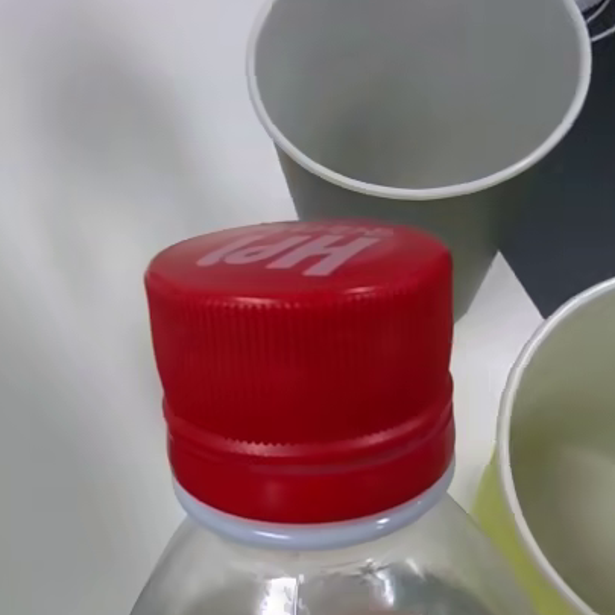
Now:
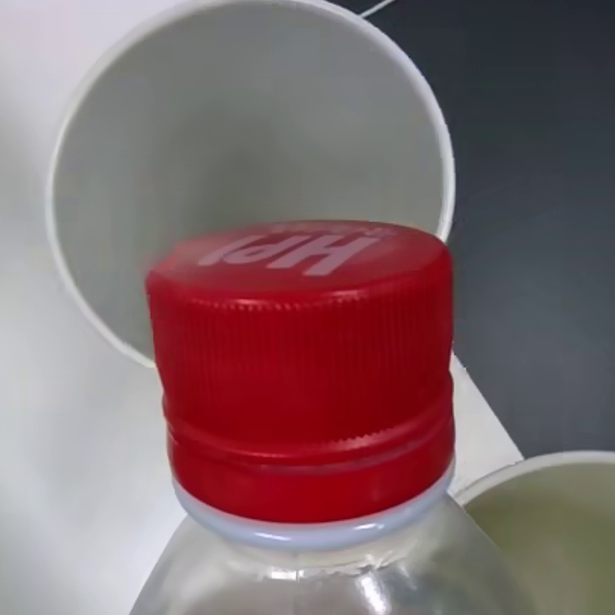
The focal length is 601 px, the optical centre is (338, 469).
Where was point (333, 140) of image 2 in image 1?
[465, 81]
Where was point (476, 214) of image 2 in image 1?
[558, 203]
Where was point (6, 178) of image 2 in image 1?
[149, 135]
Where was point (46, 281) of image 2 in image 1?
[170, 216]
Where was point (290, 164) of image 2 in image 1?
[419, 110]
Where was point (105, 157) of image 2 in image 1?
[291, 42]
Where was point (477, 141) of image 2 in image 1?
[560, 151]
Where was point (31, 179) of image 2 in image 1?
[170, 138]
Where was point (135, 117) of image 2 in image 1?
[320, 18]
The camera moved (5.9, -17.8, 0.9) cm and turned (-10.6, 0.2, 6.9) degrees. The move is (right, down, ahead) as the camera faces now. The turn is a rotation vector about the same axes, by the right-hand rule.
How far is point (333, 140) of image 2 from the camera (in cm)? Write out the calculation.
Same point in image 1: (465, 81)
Lens distortion: too large to triangulate
Depth ≈ 38.9 cm
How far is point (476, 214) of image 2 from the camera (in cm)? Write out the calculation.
Same point in image 1: (558, 203)
Lens distortion: small
With the camera's turn undone = (558, 203) rotated by (10.6, -0.2, -6.9) degrees = (536, 28)
Shift in y = 28 - 214 = -186 px
Pixels from centre = 28 - 469 = -441 px
Depth = (focal length · move down - pixels from centre · move ahead) / shift = (601 · (-17.8) - (-441) · 0.9) / (-186) = (-10697.8 - (-396.9)) / (-186) = -10300.9 / (-186) = 55.4 cm
